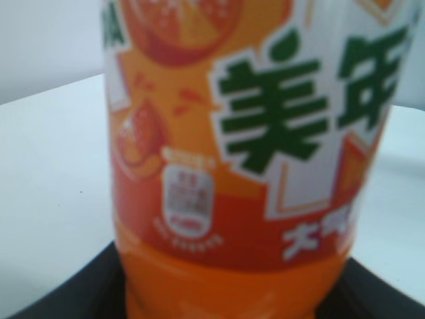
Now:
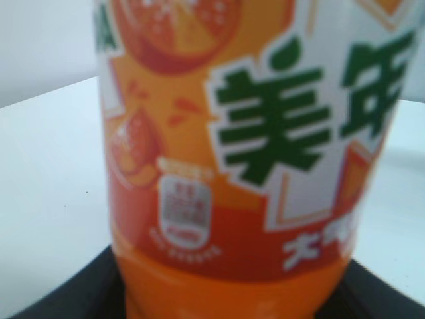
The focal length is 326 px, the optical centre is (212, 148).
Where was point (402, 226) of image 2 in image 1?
[397, 230]
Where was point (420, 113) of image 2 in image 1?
[417, 120]
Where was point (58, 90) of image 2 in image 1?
[58, 89]
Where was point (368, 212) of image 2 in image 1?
[365, 216]
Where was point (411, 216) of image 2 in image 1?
[407, 221]
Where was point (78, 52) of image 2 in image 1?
[79, 51]
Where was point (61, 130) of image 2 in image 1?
[61, 128]
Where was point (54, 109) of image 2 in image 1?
[54, 107]
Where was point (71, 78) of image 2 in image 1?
[71, 76]
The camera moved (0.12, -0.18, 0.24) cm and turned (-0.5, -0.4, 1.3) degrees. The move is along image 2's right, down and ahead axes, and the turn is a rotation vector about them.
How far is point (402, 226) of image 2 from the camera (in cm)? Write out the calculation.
In image 1: (397, 230)
Lens distortion: small
Without the rotation = (397, 230) rotated by (0.5, 0.4, -1.3) degrees = (401, 223)
Parallax in y = 223 - 226 = -3 px, too small to triangulate
Depth ~ 29.7 cm
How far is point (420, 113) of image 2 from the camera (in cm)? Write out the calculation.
In image 1: (417, 120)
Lens distortion: small
Without the rotation = (417, 120) rotated by (0.5, 0.4, -1.3) degrees = (420, 112)
Parallax in y = 112 - 113 = -1 px, too small to triangulate
Depth ~ 55.5 cm
